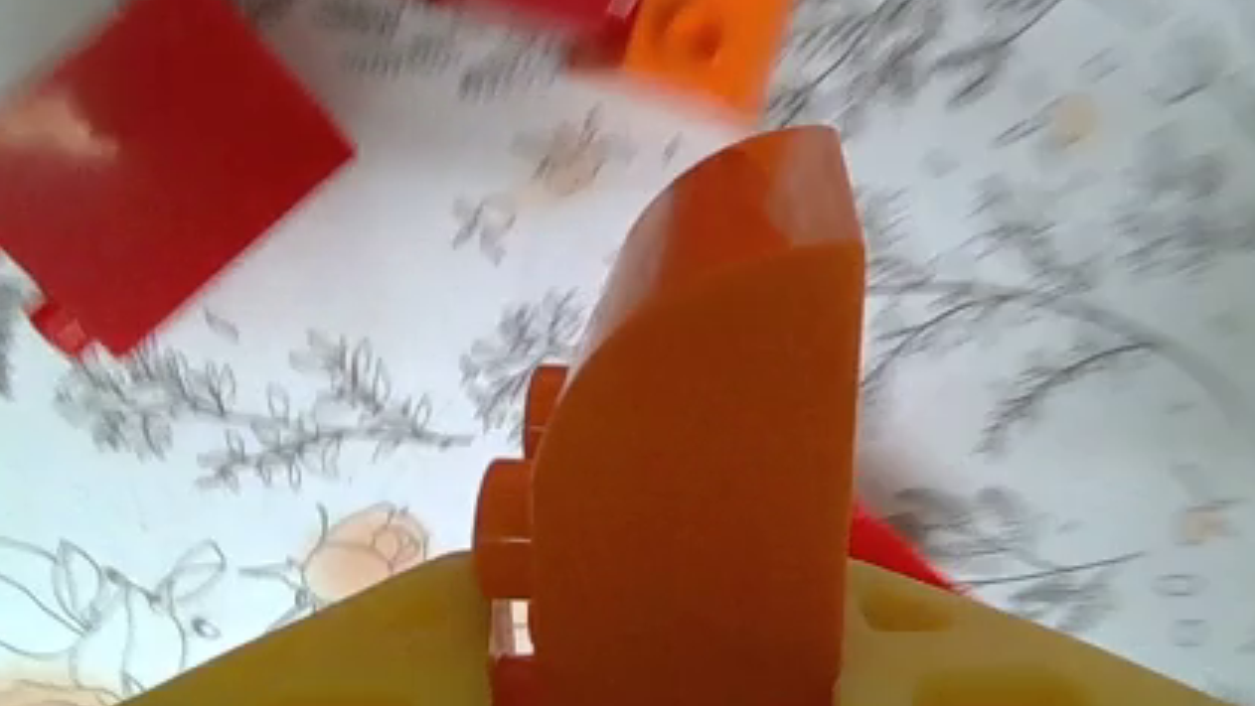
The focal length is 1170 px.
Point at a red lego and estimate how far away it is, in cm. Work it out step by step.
Pixel: (126, 174)
Edges: (19, 265), (266, 50)
Size in pixels = sqrt((266 - 19)^2 + (265 - 50)^2) = 327 px
Real size: about 3.8 cm
Depth = focal length * real size / size in pixels = 1170 * 3.8 / 327 = 13.6 cm
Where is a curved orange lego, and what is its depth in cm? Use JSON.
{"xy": [669, 531], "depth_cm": 6.9}
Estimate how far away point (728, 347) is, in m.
0.067
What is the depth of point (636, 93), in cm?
19.0
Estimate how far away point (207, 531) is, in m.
0.173
